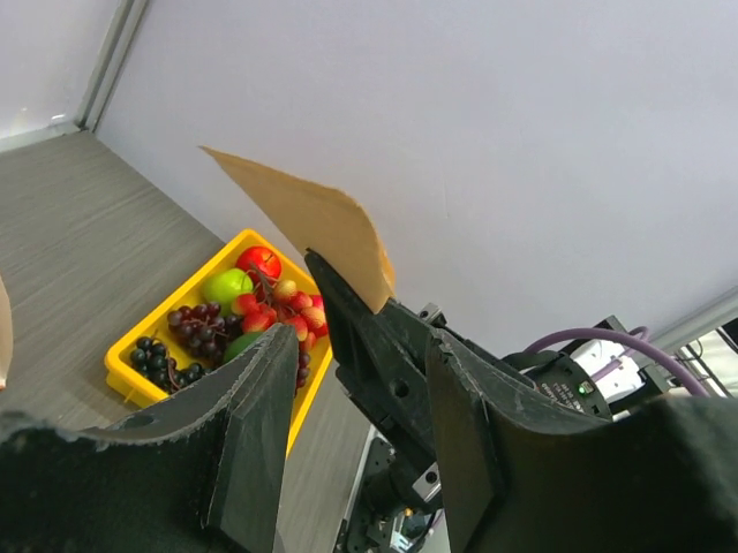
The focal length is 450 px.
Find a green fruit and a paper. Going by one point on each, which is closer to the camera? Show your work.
Green fruit: pixel (224, 287), depth ≈ 68.0 cm
Paper: pixel (318, 218), depth ≈ 18.6 cm
Comparison: 18.6 < 68.0
Closer: paper
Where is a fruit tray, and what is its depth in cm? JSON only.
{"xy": [123, 379], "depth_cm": 50.6}
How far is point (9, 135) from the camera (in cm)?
68.4
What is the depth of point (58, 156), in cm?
71.3
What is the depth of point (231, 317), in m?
0.658
